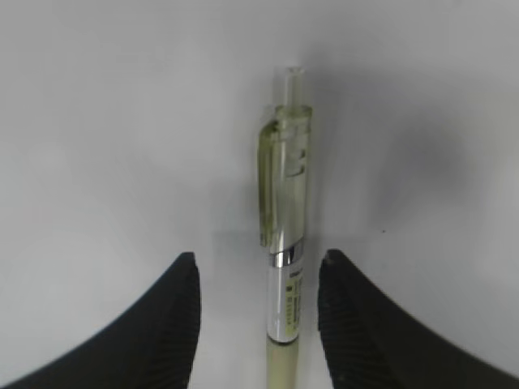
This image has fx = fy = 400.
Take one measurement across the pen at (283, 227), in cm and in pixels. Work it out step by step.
Physical size ≈ 1.4 cm
Edge pixels: (261, 226), (304, 229)
Apparent size = √((304 - 261)² + (229 - 226)²) = 43 px
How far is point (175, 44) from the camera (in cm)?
11.8
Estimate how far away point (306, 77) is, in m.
0.118
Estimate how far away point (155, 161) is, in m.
0.134
